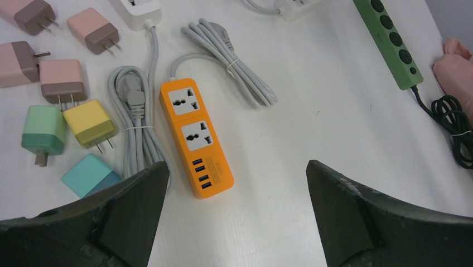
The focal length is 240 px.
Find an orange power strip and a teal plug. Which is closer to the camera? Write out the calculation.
Orange power strip: pixel (202, 157), depth ≈ 30.3 cm
Teal plug: pixel (43, 138), depth ≈ 24.2 cm
Compare the depths: 24.2 < 30.3
Closer to the camera: teal plug
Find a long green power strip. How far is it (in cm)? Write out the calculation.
Position in the image: (391, 47)
Edge pixels: (378, 46), (399, 35)
Size in pixels = √((399 - 378)² + (46 - 35)²) = 24 px
Actual size ≈ 5.0 cm
Depth = focal length · actual size / size in pixels = 240 · 5.0 / 24 = 50.0 cm
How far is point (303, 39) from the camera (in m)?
0.468
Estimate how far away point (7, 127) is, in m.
0.266
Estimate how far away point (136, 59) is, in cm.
34.0
